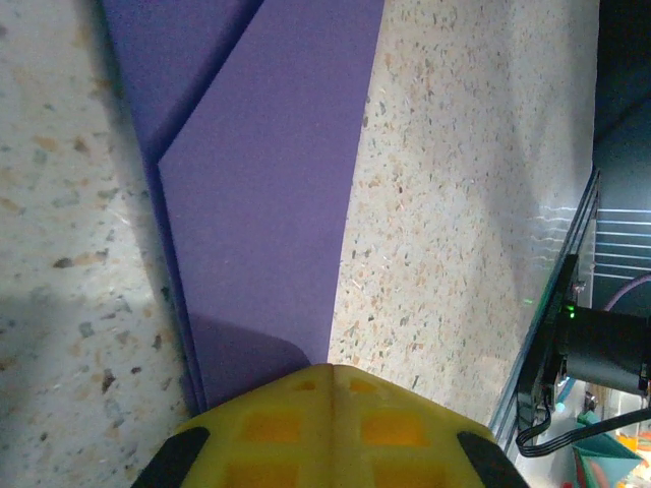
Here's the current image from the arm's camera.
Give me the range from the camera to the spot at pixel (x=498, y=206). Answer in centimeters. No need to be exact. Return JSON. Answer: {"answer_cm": 21}
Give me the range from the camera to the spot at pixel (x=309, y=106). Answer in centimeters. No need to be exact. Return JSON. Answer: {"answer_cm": 8}
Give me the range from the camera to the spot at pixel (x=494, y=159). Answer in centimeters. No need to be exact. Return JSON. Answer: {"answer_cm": 19}
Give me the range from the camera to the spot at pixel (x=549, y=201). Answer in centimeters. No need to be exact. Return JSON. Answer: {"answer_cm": 31}
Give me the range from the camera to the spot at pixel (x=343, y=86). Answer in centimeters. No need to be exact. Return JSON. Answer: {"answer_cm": 9}
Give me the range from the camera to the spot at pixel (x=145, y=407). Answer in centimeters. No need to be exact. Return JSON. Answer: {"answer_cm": 7}
